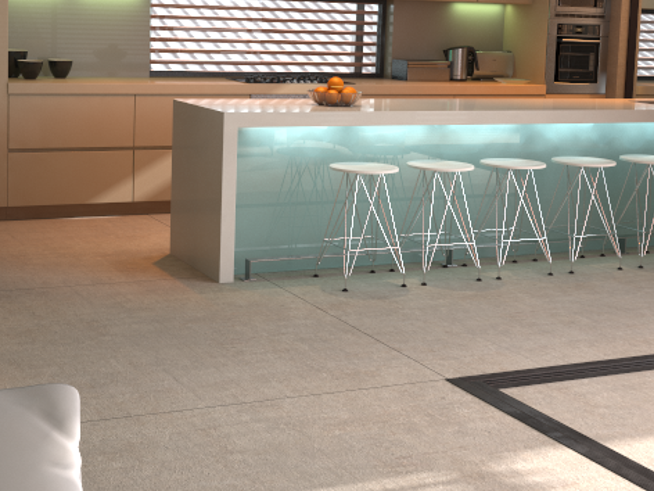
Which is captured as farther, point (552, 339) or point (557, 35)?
point (557, 35)

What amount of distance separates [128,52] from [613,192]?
11.6ft

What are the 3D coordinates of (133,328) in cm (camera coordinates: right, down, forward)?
(-87, 37, 553)

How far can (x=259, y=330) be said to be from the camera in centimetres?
556

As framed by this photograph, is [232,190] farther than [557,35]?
No

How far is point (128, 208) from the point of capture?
8.36m

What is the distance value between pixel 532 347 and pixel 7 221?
3.94 m

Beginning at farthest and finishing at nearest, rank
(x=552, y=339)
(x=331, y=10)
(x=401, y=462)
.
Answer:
(x=331, y=10)
(x=552, y=339)
(x=401, y=462)

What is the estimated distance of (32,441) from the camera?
1.86 m

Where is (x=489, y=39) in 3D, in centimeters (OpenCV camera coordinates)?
(135, -170, 1003)

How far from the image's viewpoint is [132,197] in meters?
8.31

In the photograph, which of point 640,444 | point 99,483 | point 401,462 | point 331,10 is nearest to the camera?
point 99,483

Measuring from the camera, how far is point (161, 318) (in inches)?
225

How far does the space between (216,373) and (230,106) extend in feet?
7.08

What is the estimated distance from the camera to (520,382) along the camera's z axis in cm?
496

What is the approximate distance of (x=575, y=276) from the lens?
6.94 meters

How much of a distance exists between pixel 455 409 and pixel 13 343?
6.30ft

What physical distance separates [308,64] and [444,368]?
4854mm

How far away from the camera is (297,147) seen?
6.68 m

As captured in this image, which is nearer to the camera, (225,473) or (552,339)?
(225,473)

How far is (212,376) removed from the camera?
4.88 metres

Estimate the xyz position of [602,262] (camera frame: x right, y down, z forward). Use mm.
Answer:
(1643, 99, 7349)

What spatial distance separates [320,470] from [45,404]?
215 centimetres
